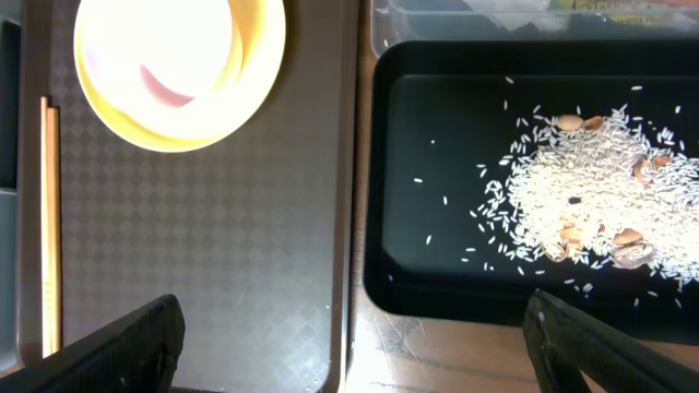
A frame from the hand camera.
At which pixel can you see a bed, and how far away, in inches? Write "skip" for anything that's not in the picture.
skip
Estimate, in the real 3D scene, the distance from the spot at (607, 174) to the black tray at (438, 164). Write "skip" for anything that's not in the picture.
~4.7 inches
